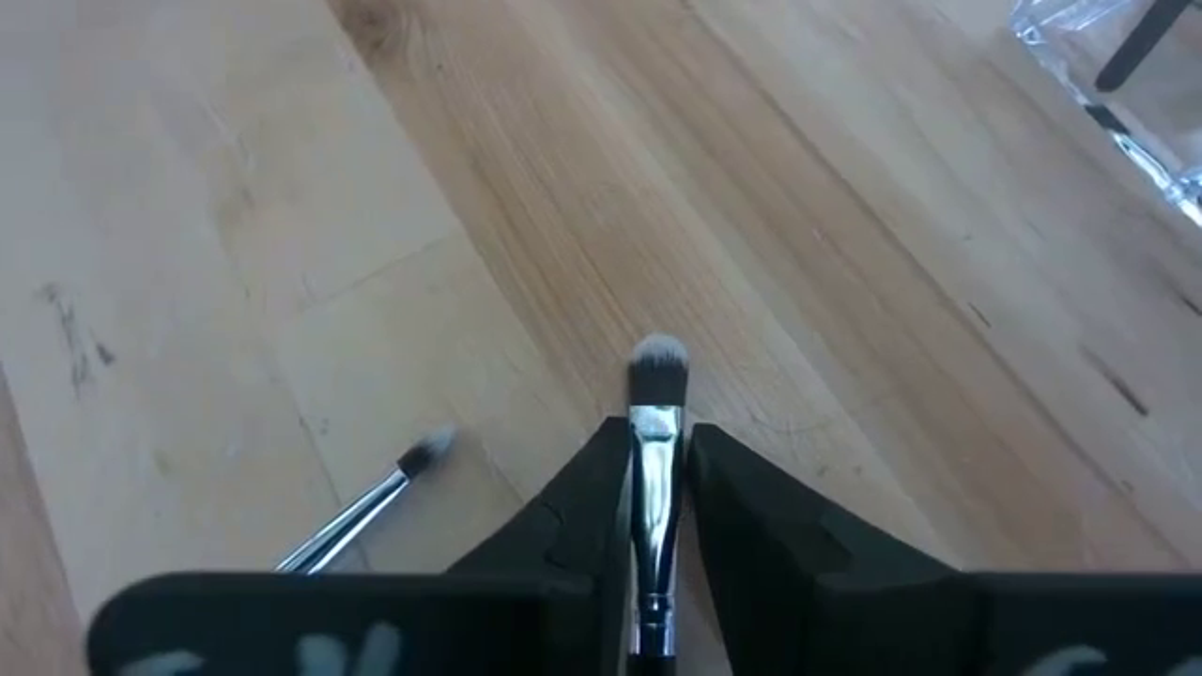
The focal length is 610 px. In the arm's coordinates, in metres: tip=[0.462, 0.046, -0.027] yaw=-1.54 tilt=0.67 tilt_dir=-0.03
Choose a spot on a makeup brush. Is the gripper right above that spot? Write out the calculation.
Makeup brush: pixel (314, 554)
Where the gripper would land: (661, 444)
Gap right in the image ≈ -0.054 m
Gap up in the image ≈ -0.018 m
Image right, in the arm's axes = (cos(yaw), sin(yaw)) = (cos(-1.54), sin(-1.54)) = (0.031, -1.000)
Image up, in the arm's axes = (-sin(yaw), cos(yaw)) = (1.000, 0.031)
Move = gap right × image right + gap up × image up = -0.054 × (0.031, -1.000) + (-0.018) × (1.000, 0.031) = (-0.020, 0.053) m
Goal = tip + move = (0.462, 0.046) + (-0.020, 0.053) = (0.442, 0.099) m
Length of the move = √((-0.020)² + 0.053²) = 0.057 m
Lined up (within 0.02 m)? 0.057 ≥ 0.02, so no
